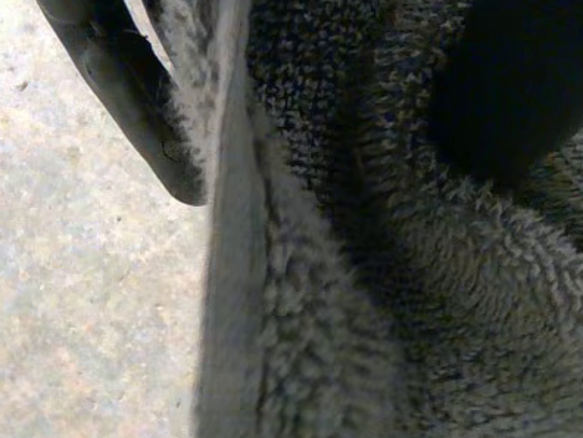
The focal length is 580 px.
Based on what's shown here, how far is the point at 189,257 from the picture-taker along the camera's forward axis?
698 millimetres

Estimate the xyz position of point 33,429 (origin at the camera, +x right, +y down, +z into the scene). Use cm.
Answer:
(-28.0, 22.9, 65.5)

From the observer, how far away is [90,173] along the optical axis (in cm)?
65.2

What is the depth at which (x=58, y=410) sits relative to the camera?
2.171 feet

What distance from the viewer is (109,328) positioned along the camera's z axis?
67.3 centimetres

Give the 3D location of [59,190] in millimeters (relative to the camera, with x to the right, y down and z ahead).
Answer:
(-250, -31, 644)

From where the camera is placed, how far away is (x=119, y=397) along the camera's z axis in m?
0.68

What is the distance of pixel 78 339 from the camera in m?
0.66

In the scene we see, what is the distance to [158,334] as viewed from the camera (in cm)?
69.2

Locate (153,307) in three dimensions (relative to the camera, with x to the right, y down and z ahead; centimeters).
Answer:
(-15.8, 10.2, 68.8)

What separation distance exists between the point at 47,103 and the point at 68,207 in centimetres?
11.2

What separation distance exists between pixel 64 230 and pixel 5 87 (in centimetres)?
16.0

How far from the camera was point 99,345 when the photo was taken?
671mm

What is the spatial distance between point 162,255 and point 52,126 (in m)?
0.18

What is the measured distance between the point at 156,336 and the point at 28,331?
0.14 m

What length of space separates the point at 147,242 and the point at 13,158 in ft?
0.54

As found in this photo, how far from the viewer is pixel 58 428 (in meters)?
0.66
